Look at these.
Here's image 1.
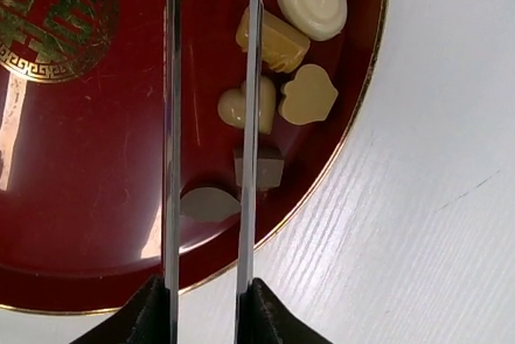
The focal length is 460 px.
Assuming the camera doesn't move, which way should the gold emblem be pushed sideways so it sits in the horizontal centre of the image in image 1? right
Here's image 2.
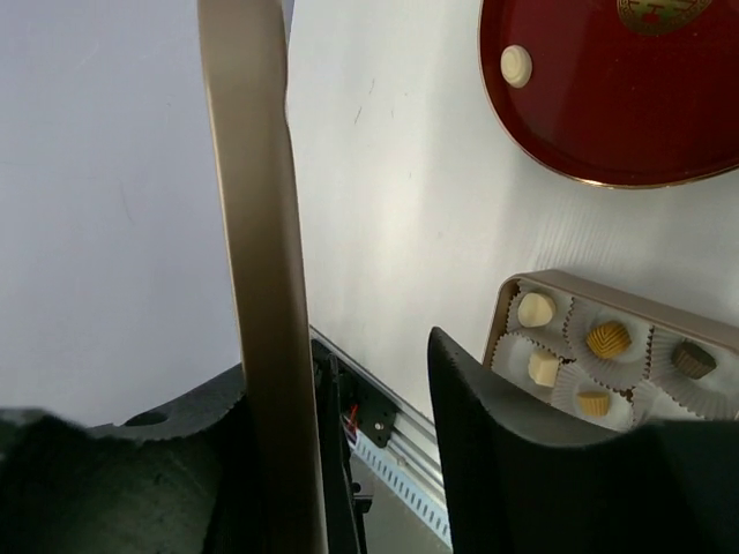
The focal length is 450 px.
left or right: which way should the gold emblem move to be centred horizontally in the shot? left
